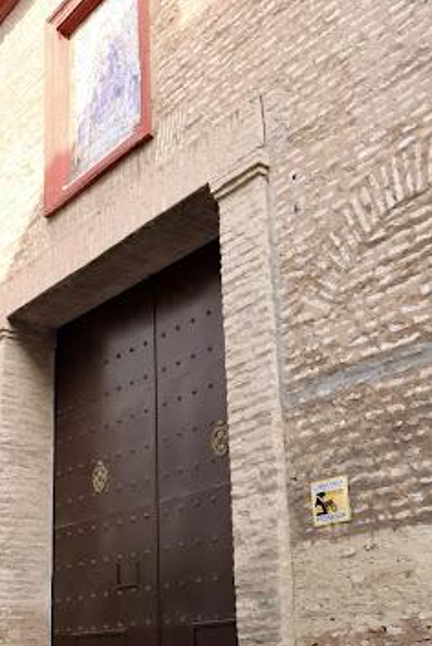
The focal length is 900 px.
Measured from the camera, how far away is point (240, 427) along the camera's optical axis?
486 cm

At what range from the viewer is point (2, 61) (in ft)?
28.0

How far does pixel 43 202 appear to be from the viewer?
24.1ft

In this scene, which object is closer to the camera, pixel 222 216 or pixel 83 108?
pixel 222 216

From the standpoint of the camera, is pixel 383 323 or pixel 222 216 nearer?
pixel 383 323

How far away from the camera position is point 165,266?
6.66 metres

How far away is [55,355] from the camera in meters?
7.73

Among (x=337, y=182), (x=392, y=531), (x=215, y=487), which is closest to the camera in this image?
(x=392, y=531)

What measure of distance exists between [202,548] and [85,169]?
3.12 metres

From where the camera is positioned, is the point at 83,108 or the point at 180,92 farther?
the point at 83,108

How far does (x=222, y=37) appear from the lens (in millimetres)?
5859

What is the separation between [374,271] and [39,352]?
392 centimetres

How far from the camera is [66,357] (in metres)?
7.59

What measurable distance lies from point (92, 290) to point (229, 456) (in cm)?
234

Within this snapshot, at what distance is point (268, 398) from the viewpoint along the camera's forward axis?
15.6ft

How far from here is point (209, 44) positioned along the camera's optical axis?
595cm

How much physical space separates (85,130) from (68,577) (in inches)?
138

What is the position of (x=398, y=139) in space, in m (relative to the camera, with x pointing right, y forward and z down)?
(0.88, 4.54, -0.88)

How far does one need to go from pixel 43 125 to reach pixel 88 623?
4.06m

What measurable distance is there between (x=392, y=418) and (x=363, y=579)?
76cm

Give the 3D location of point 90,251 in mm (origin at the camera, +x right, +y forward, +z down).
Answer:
(-905, 6539, -510)

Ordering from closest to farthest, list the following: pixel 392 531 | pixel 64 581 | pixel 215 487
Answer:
pixel 392 531 < pixel 215 487 < pixel 64 581

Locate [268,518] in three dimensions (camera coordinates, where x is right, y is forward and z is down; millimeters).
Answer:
(268, 4533, 997)
